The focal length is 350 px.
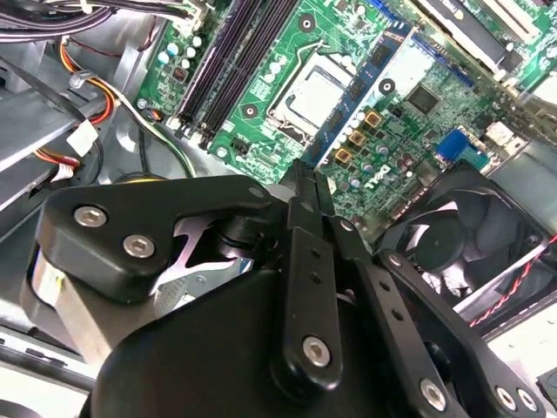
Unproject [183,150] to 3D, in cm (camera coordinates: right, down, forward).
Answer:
(-8.2, -4.9, 29.9)

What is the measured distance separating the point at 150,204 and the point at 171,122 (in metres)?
0.19

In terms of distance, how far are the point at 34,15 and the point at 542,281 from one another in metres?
0.30

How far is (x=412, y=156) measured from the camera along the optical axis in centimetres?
29.0

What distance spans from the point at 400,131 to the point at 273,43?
0.12 metres

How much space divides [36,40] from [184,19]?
0.09 metres

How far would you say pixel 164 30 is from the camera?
24.9 centimetres

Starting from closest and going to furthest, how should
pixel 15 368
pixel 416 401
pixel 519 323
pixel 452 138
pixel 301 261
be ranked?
pixel 416 401, pixel 301 261, pixel 519 323, pixel 15 368, pixel 452 138

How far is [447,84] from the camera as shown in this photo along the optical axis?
0.845 ft

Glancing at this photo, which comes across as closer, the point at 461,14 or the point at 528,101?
the point at 461,14

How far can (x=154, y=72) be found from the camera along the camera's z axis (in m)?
0.26

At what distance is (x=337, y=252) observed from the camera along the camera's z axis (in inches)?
4.43

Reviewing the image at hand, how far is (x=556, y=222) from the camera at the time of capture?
0.18 meters

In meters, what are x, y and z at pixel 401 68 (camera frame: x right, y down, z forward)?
(0.092, -0.102, 0.253)

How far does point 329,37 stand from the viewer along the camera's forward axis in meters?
0.24

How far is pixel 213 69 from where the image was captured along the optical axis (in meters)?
0.25

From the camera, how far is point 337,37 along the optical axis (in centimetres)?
24.3

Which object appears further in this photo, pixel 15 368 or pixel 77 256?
pixel 15 368

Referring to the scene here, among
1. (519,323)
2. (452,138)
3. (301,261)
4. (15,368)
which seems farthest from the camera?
(452,138)

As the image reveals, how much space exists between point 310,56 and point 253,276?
0.681 feet

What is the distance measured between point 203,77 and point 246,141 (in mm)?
61

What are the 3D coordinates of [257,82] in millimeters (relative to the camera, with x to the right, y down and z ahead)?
(-15, -94, 262)

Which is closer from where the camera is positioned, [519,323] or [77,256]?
[77,256]
